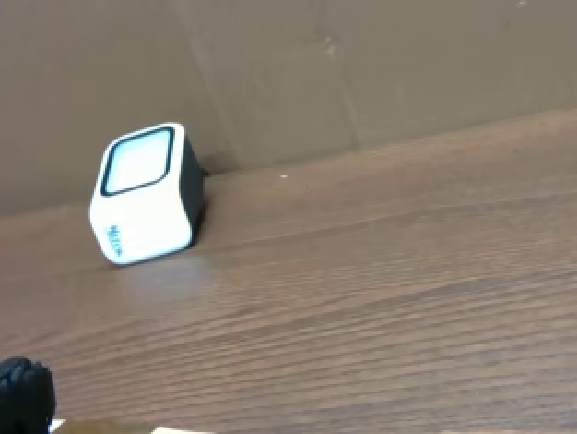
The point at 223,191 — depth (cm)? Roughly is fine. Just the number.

68

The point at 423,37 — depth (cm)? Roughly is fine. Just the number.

57

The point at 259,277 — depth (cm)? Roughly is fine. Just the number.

50

